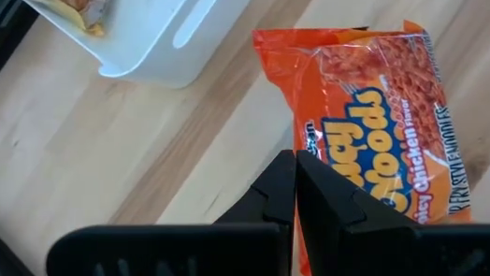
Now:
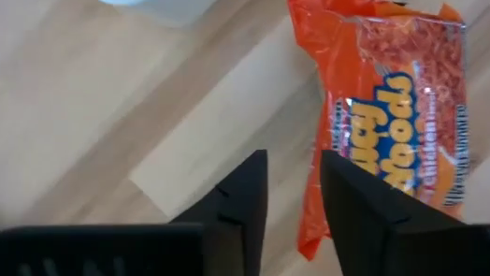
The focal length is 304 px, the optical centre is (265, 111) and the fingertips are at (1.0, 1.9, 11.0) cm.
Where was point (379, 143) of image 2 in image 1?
[359, 156]
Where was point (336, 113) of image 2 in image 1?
[308, 134]
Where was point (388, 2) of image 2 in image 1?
[348, 29]
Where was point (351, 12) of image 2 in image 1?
[314, 44]
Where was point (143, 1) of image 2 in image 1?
[134, 71]
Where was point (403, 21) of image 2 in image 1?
[364, 42]
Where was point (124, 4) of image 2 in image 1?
[121, 75]
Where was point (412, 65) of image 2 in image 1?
[380, 79]
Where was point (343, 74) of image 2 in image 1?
[311, 98]
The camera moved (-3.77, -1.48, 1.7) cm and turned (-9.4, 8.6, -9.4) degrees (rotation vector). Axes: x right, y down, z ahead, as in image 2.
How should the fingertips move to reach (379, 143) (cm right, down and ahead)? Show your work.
In image 1: (359, 156)
Lens distortion: small
Without the rotation = (359, 156) rotated by (9.4, -8.6, 9.4) degrees = (306, 116)
Shift in x = 306 - 379 = -73 px
Pixels from centre = 306 - 265 = 41 px
Depth = (focal length × move right - pixels from centre × move ahead) / shift = (304 × (-3.77) - 41 × 1.7) / (-73) = (-1146.08 - 69.7) / (-73) = -1215.78 / (-73) = 16.7 cm
Right of the camera = (x - centre x) × depth / focal length = (379 - 265) × 16.7 / 304 = 6.3 cm
Down from the camera = (y - centre y) × depth / focal length = (143 - 111) × 16.7 / 304 = 1.8 cm
Offset = (right, down, depth) - fingertips = (6.3, 1.8, 16.7) - (1.0, 1.9, 11.0) = (5.3, -0.1, 5.7) cm
Between the fingers? no
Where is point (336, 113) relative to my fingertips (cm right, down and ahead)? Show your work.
In image 1: (308, 134)
Lens distortion: small
Without the rotation = (308, 134) rotated by (9.4, -8.6, 9.4) degrees = (262, 87)
Shift in x = 262 - 336 = -74 px
Pixels from centre = 262 - 265 = -3 px
Depth = (focal length × move right - pixels from centre × move ahead) / shift = (304 × (-3.77) - (-3) × 1.7) / (-74) = (-1146.08 - (-5.1)) / (-74) = -1140.98 / (-74) = 15.4 cm
Right of the camera = (x - centre x) × depth / focal length = (336 - 265) × 15.4 / 304 = 3.6 cm
Down from the camera = (y - centre y) × depth / focal length = (113 - 111) × 15.4 / 304 = 0.1 cm
Offset = (right, down, depth) - fingertips = (3.6, 0.1, 15.4) - (1.0, 1.9, 11.0) = (2.6, -1.8, 4.4) cm
Between the fingers? no
